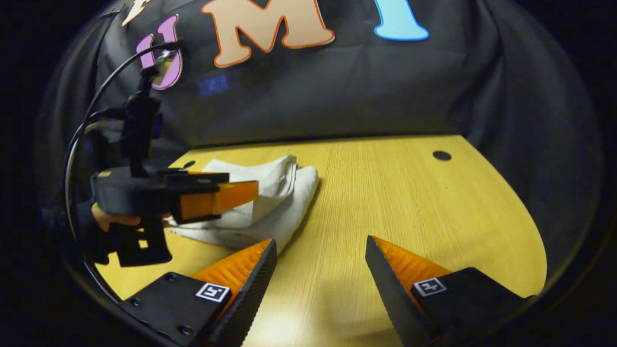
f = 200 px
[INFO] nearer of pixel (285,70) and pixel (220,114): pixel (285,70)
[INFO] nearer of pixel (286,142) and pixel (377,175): pixel (377,175)
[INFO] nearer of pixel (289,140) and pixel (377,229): pixel (377,229)
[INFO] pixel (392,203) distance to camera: 334 mm
